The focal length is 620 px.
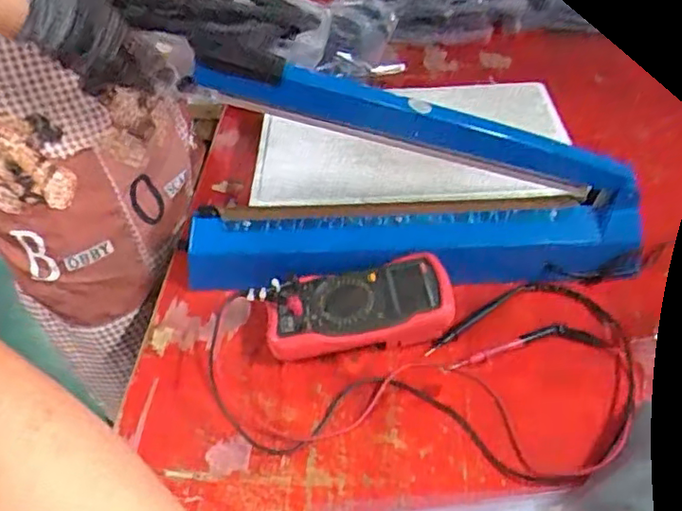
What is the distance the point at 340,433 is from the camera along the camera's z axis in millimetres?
592

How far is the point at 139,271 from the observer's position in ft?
2.54

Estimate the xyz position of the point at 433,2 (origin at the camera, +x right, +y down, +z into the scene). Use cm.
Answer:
(18.5, -50.7, 123.5)

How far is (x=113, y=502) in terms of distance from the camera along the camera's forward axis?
0.29 metres

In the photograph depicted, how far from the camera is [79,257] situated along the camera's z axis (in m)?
0.73

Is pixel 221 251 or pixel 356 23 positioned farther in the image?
pixel 356 23

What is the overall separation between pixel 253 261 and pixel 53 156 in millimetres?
249

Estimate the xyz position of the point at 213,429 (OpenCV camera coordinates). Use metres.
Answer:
(-0.123, 0.168, 0.598)

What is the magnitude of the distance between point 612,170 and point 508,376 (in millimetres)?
246

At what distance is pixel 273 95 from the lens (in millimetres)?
591

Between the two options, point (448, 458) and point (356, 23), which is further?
point (356, 23)

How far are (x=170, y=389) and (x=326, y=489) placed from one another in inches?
7.92

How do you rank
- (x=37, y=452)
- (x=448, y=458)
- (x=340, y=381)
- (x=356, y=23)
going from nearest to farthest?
(x=37, y=452)
(x=448, y=458)
(x=340, y=381)
(x=356, y=23)

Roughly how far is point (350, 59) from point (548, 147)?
49.9 centimetres

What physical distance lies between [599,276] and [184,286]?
486 mm

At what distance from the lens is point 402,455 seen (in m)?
0.58

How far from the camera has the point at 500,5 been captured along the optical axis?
1.21m

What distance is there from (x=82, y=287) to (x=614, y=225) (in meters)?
0.62

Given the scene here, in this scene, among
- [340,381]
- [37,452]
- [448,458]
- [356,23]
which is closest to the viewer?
[37,452]

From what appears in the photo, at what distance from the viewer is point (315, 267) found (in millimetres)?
712

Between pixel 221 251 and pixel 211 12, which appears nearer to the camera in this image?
pixel 211 12

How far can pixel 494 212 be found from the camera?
69.7 cm

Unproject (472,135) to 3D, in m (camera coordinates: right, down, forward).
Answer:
(0.138, -0.126, 0.651)
